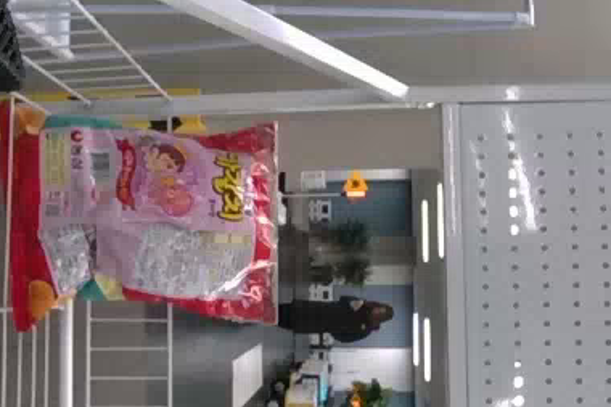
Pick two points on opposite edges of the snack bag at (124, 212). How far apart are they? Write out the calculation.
True size ≈ 20.4 cm
Endpoints: (13, 216), (269, 208)
Apparent size = √((269 - 13)² + (216 - 208)²) = 256 px
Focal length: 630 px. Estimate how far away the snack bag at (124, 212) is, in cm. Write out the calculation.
Depth = focal length × true size / apparent size = 630 × 20.4 / 256 = 50.2 cm
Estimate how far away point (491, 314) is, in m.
0.54
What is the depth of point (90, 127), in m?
0.50
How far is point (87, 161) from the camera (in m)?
0.49
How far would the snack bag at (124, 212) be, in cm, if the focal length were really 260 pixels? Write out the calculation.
Depth = focal length × true size / apparent size = 260 × 20.4 / 256 = 20.7 cm
